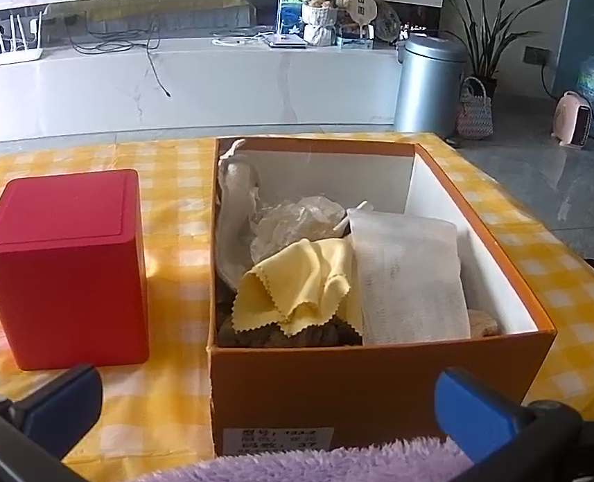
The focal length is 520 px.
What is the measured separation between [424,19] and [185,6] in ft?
3.448

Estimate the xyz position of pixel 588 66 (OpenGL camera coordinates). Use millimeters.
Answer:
(1562, 930, -2351)

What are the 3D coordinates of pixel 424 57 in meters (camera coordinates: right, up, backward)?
(0.474, 0.675, -1.802)

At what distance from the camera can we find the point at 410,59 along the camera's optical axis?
1853 millimetres

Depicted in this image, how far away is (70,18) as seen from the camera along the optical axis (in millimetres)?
1811

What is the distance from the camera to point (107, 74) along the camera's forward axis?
68.47 inches

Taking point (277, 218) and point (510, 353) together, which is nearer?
point (510, 353)

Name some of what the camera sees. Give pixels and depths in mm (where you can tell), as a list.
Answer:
- yellow cloth [300, 290]: 343 mm
- fluffy purple fabric [279, 474]
- white mesh pouch [407, 280]
- red box [68, 269]: 338 mm
- orange cardboard box [383, 384]: 290 mm

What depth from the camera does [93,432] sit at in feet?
1.097

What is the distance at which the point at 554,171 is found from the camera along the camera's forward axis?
1.930m

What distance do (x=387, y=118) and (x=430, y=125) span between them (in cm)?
23.8

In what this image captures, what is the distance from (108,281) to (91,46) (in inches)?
68.78

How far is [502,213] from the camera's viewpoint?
2.165 ft

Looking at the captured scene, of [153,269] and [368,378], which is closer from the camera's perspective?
[368,378]

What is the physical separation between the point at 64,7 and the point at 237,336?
195.7cm

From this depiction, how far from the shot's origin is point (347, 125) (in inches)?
82.04

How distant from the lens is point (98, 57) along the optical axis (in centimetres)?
169.6
